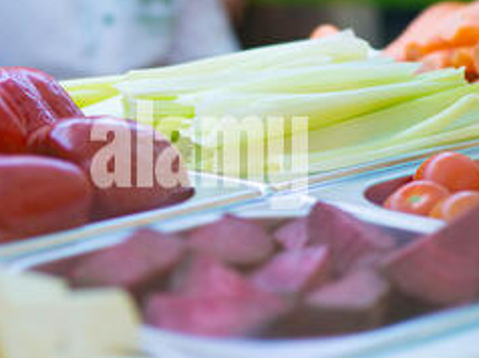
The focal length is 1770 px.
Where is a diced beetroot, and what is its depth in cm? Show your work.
Pixel: (214, 314)
Edges: (145, 314), (282, 314)
Apparent size = 282 - 145 = 137 px
Actual size ~ 5.8 cm
Distance = focal length * actual size / apparent size = 1770 * 5.8 / 137 = 74.9 cm
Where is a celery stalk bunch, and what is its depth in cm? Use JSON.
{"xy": [298, 107], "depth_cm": 110.0}
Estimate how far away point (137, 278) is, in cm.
77.5
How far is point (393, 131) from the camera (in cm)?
113.7
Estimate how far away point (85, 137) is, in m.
0.929
